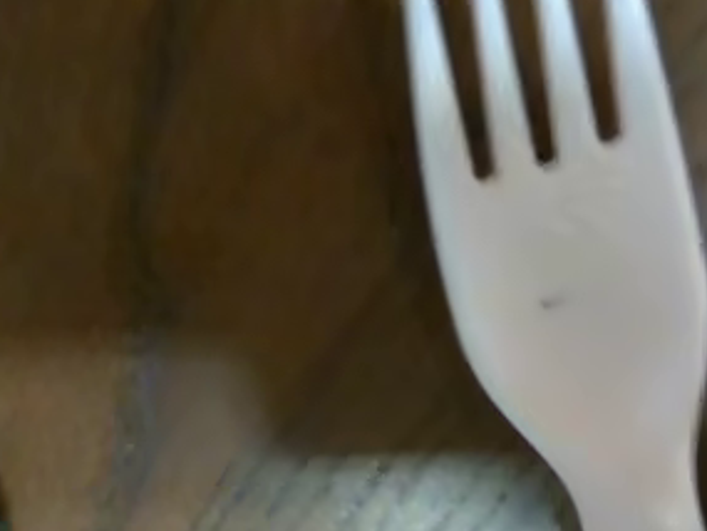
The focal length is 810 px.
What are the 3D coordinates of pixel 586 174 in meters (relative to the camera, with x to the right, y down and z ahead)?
(0.023, -0.009, 0.079)

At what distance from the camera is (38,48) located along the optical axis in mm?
78

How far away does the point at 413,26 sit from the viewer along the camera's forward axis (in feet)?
0.246

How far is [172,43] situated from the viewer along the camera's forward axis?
3.06 inches

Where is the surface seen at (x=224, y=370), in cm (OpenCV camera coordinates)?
(-1.4, 1.2, 8.9)

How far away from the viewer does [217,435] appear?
0.091 metres

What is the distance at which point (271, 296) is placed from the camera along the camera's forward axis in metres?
0.086

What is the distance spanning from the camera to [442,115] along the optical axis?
77 mm

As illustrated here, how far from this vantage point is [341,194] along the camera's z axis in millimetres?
82

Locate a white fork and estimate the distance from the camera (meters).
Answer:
[569,294], 0.082 meters

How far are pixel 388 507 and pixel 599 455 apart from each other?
0.025 metres

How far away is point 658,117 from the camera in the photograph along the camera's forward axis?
2.99 inches

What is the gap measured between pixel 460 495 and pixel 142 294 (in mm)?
43

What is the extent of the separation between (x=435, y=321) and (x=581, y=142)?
2.4cm
